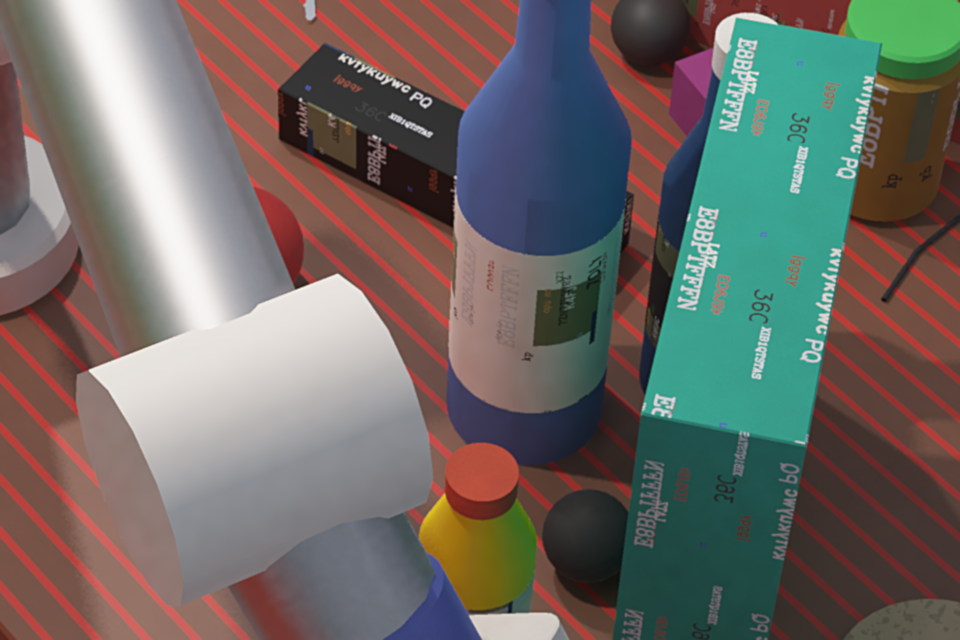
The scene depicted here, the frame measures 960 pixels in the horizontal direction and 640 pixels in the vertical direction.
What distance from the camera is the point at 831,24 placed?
1.52 m

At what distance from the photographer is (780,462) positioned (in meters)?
1.06

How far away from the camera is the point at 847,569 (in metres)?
1.35

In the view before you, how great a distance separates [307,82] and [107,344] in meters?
0.18

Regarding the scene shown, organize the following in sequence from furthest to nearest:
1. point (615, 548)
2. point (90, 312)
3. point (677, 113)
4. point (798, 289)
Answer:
1. point (677, 113)
2. point (90, 312)
3. point (615, 548)
4. point (798, 289)

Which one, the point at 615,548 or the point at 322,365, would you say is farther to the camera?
the point at 615,548

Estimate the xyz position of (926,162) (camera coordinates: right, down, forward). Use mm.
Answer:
(225, -79, 1461)

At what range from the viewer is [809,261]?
1107 mm

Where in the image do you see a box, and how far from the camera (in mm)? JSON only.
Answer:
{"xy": [744, 337], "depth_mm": 1081}

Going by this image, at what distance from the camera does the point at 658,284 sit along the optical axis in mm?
1353

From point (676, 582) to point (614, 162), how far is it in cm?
21.0

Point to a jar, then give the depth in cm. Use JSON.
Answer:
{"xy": [906, 103], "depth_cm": 142.2}

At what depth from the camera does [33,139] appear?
1468mm

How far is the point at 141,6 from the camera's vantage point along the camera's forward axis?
98.6cm

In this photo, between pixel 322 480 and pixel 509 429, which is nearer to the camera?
pixel 322 480

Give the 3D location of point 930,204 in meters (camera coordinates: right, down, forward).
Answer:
(0.234, -0.060, 1.504)

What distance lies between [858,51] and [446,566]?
0.27 meters

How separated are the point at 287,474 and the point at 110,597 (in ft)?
1.50

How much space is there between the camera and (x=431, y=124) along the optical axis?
1.48 meters
